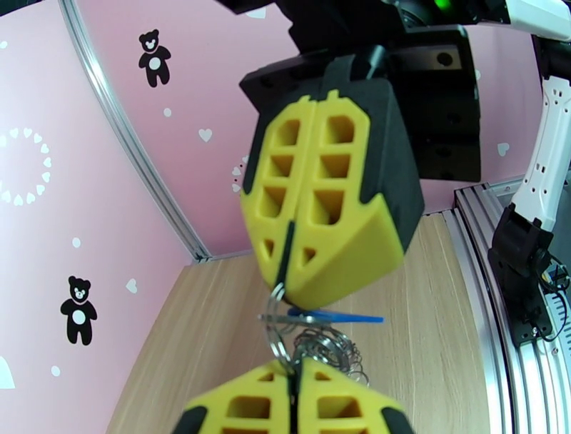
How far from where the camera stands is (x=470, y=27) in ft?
1.312

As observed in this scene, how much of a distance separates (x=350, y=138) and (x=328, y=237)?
0.109ft

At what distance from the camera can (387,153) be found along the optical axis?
0.253ft

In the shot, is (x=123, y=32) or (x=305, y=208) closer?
(x=305, y=208)

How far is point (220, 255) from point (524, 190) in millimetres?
809

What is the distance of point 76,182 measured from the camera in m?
0.549

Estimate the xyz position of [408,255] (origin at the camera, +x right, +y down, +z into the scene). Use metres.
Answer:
(0.214, 0.059, 0.528)

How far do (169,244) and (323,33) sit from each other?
0.800 metres

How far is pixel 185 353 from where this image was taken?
547mm

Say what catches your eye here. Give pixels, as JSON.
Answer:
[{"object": "keyring", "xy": [314, 347]}, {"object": "blue key", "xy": [335, 316]}]

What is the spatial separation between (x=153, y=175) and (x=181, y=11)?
44.9cm

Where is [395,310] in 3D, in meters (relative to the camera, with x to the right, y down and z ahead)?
(0.163, 0.138, 0.449)

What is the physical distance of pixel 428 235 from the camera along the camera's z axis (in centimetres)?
54.7

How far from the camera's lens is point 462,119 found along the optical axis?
9.8cm

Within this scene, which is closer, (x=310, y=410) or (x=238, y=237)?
(x=310, y=410)

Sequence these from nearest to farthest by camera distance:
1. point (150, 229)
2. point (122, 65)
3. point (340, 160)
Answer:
1. point (340, 160)
2. point (122, 65)
3. point (150, 229)

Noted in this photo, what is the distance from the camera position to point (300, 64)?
108mm

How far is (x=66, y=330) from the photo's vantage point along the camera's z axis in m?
0.440
